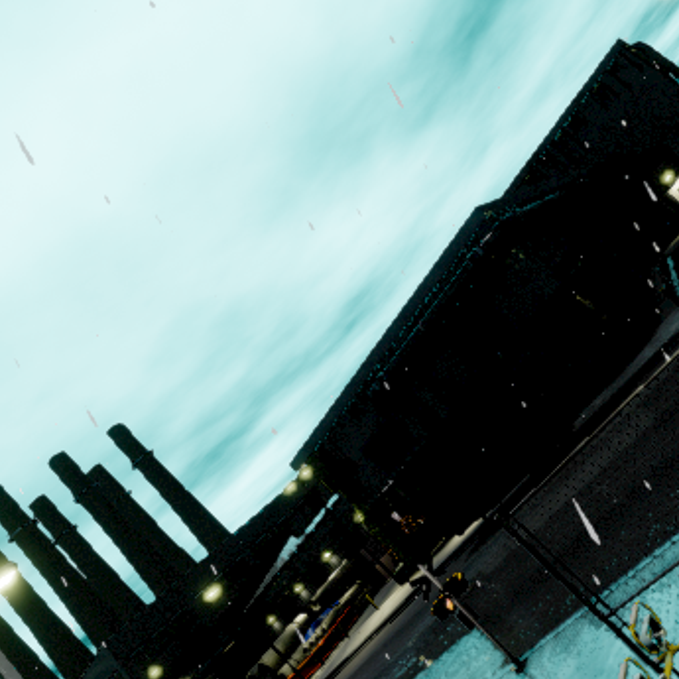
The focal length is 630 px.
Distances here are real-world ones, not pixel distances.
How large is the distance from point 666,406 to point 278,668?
47385 millimetres

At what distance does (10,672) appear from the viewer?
51.5 ft

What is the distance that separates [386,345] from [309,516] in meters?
32.3

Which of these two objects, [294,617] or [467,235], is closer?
[467,235]

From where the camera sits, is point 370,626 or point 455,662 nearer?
point 455,662

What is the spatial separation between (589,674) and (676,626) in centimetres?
206

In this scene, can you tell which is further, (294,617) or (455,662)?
(294,617)

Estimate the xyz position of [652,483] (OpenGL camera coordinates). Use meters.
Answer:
(7.75, -3.48, -14.96)

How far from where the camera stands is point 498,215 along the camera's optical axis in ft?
109

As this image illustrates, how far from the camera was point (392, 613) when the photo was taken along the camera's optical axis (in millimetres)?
37457

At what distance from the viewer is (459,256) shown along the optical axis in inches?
1298

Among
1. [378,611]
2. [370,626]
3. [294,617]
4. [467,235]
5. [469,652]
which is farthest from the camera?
[294,617]

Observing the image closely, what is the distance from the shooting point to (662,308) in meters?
30.3

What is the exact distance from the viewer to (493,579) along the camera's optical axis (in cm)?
2265

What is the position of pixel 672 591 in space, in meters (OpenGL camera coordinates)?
(5.30, -3.93, -9.76)

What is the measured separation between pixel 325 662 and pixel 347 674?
15.3 metres

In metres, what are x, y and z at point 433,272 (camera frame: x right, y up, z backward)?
(5.27, 3.71, -33.26)

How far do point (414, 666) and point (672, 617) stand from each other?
16439 mm

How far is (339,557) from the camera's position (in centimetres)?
5873

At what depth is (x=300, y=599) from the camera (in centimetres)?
6321

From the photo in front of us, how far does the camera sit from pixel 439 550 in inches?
1557

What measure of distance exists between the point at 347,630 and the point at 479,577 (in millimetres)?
30389

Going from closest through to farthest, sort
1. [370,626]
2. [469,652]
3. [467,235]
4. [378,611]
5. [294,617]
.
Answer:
[469,652], [467,235], [370,626], [378,611], [294,617]
